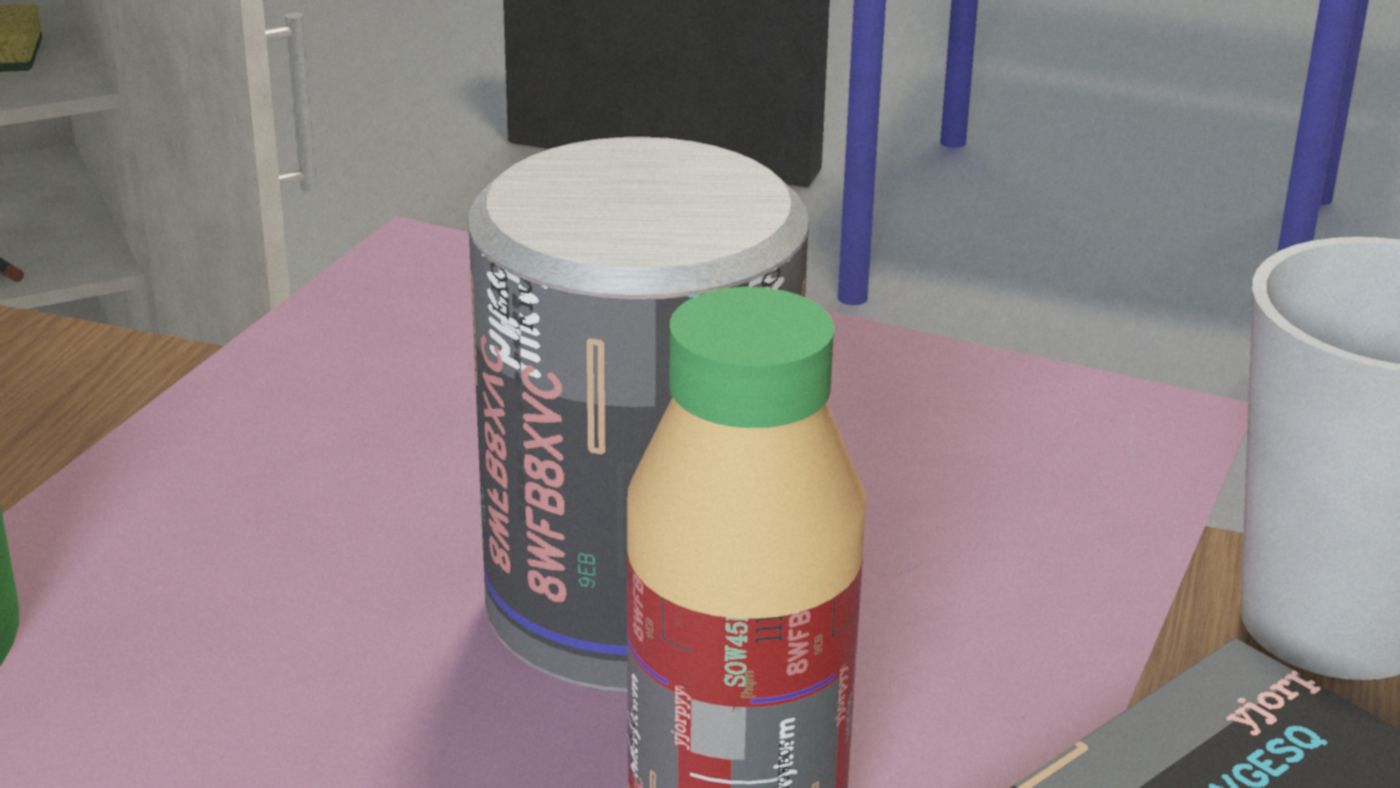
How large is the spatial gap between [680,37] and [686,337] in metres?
1.772

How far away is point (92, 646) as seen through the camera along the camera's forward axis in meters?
0.502

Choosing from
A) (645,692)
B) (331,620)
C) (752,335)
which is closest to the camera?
(752,335)

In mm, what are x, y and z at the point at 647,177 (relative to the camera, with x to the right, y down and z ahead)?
(-12, -48, 472)

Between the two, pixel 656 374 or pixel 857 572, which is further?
pixel 656 374

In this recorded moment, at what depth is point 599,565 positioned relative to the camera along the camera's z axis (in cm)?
46.7

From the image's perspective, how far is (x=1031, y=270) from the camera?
79.21 inches

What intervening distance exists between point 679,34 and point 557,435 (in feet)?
5.602

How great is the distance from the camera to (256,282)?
1.405 metres

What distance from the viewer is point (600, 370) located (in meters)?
0.442

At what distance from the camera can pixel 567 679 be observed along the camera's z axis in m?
0.487

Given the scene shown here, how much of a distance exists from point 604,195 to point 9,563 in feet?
0.557

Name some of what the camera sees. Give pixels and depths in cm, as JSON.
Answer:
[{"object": "can", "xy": [596, 363], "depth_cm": 44.1}]

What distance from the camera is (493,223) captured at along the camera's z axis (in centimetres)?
45.1

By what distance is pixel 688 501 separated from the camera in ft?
1.278

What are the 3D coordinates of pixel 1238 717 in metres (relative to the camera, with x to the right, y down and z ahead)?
(0.113, 0.068, 0.449)

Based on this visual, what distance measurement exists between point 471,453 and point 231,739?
128mm

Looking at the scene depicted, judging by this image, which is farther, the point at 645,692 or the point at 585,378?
the point at 585,378
